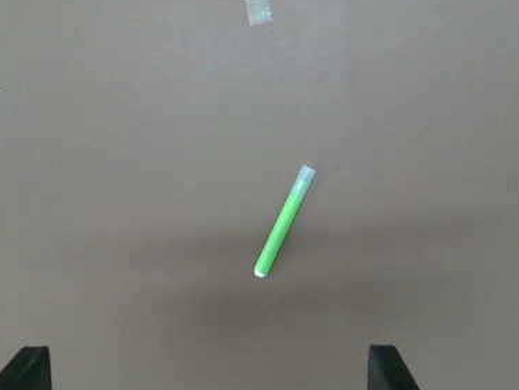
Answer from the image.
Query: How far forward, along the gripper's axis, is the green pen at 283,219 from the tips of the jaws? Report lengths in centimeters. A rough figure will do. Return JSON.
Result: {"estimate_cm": 41}
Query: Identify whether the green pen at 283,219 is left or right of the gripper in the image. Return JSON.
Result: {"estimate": "right"}
